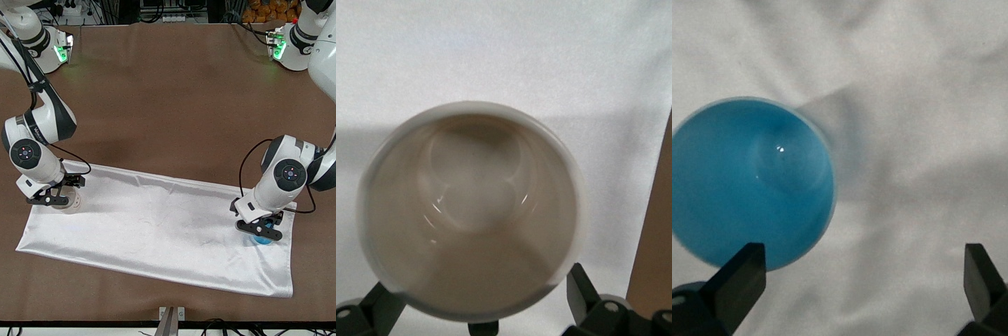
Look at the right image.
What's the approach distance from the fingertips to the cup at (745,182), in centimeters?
The cup at (745,182) is 4.7 centimeters ahead.
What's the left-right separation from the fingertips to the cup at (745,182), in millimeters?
Just about 78 millimeters to the left.
